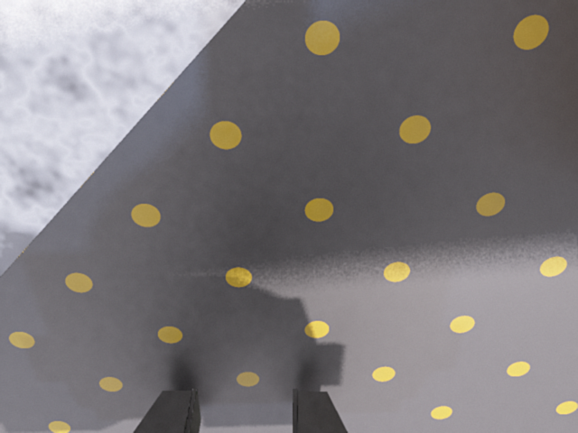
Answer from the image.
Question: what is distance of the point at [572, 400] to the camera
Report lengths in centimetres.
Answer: 14.1 cm.

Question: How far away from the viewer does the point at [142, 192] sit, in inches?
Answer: 4.0 in.

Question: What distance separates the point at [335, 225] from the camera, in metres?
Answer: 0.107 m.

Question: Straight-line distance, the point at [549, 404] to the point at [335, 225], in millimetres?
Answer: 81 mm.

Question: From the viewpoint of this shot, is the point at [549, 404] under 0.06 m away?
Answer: No.

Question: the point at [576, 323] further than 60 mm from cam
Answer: Yes.

